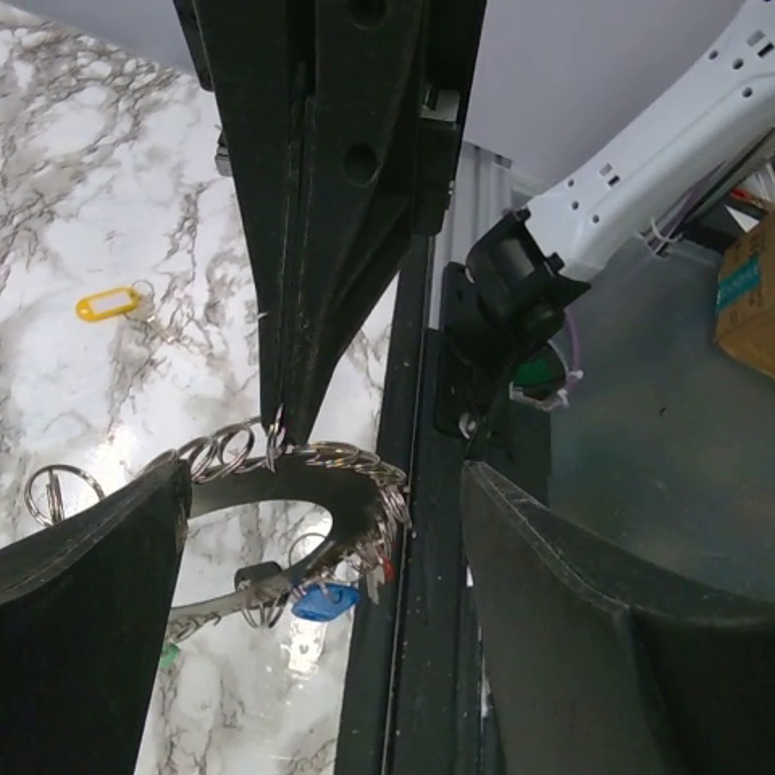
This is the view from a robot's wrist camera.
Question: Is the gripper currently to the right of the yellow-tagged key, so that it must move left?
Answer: Yes.

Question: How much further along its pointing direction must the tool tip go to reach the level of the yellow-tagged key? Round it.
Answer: About 30 centimeters.

